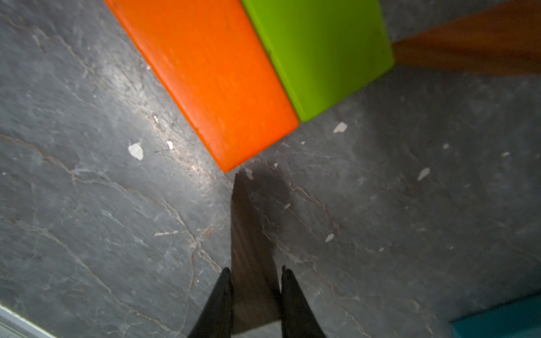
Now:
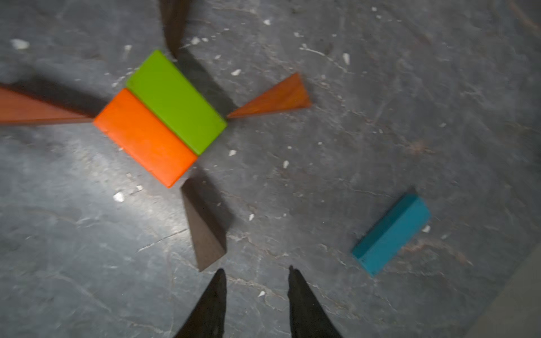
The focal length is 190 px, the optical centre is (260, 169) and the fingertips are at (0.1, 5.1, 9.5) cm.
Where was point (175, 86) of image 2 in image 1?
out of view
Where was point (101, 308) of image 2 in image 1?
[99, 285]
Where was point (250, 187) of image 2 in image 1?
[347, 194]
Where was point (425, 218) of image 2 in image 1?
out of view
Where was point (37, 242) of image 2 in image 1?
[16, 183]
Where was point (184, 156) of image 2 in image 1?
[272, 116]
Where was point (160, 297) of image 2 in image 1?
[173, 296]
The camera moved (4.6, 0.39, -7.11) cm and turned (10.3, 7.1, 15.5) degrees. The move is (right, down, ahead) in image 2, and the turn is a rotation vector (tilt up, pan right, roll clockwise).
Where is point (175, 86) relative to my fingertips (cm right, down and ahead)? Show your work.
In image 1: out of view, so can't triangulate
Depth by eye ~ 12.1 cm
Right of the camera ~ -5.4 cm
Down from the camera ~ -4.9 cm
From the fingertips = (right, down, depth) - fingertips = (-5.4, -4.9, 12.1) - (0.1, 5.1, 9.5) = (-5.5, -10.0, 2.6) cm
Is that point where the fingertips would close? no
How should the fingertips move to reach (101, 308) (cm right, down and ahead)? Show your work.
In image 1: (99, 285)
Lens distortion: small
Corrected for the turn = (99, 285) rotated by (-10.3, -7.1, -15.5) degrees = (74, 417)
Shift in y = 417 - 308 = 109 px
Pixels from centre = 417 - 169 = 248 px
Depth = (focal length * move down - pixels from centre * move ahead) / shift = (190 * 0.39 - 248 * (-7.11)) / 109 = (74.1 - (-1763.28)) / 109 = 1837.38 / 109 = 16.9 cm
Right of the camera ~ -14.3 cm
Down from the camera ~ 11.6 cm
From the fingertips = (right, down, depth) - fingertips = (-14.3, 11.6, 16.9) - (0.1, 5.1, 9.5) = (-14.4, 6.5, 7.4) cm
Is that point where the fingertips would close? no
